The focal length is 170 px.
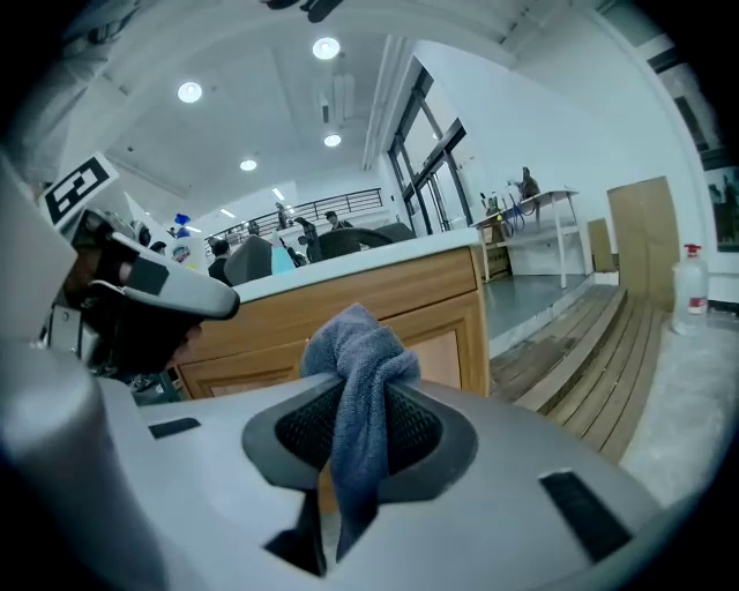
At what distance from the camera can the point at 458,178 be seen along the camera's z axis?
290.1 cm

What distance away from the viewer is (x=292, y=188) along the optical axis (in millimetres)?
5676

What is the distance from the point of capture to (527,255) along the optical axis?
1.639 m

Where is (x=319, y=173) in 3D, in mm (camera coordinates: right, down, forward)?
(-1839, -4424, 5740)

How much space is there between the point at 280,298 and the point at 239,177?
7.691 m

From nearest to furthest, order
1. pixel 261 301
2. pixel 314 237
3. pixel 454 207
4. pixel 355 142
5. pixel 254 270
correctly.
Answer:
pixel 261 301
pixel 314 237
pixel 254 270
pixel 454 207
pixel 355 142

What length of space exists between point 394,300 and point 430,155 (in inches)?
179.25

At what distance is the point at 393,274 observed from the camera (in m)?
0.241

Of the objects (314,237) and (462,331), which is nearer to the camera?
(462,331)

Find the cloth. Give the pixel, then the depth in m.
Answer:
(360,352), 0.086 m

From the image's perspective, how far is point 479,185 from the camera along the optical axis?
249.3 cm

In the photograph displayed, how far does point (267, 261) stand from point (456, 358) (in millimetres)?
1139

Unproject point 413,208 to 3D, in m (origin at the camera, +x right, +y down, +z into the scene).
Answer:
(1.449, -2.596, 5.097)

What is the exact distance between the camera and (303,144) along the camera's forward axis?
4529 millimetres

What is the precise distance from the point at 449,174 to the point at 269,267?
12.790ft

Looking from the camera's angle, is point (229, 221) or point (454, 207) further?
point (229, 221)

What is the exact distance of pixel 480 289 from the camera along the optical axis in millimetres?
263

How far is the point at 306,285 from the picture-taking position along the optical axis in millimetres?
227
